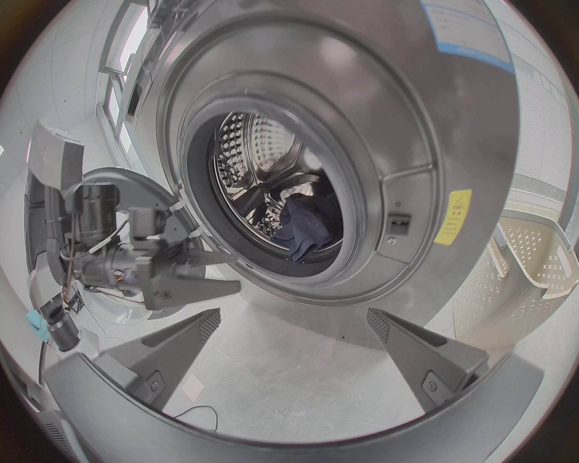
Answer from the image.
the spot at (165, 179) depth: 29 cm
depth reading for the spot at (355, 363): 36 cm
nearer to lens (the spot at (212, 122) / the spot at (413, 219)): the spot at (413, 219)
